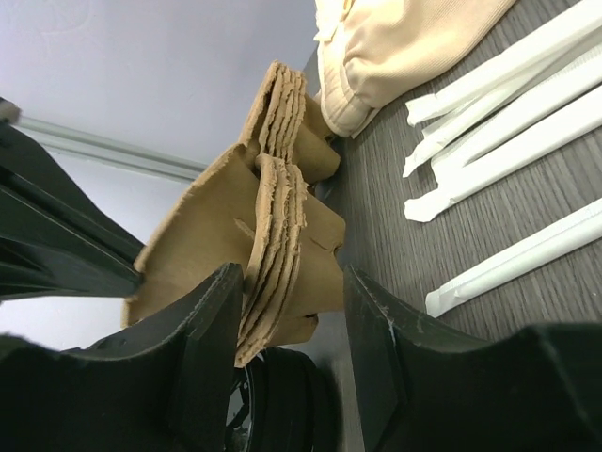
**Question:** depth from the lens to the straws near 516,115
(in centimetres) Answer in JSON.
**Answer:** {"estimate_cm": 13.7}

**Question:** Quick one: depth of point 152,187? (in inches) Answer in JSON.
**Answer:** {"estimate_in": 24.5}

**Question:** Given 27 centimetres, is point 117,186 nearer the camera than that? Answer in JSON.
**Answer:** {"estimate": false}

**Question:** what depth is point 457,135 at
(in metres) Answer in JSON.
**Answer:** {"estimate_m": 0.161}

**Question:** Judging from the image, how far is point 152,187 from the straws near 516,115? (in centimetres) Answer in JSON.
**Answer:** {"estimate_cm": 59.0}

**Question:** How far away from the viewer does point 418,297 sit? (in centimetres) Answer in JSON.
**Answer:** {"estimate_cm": 17.4}

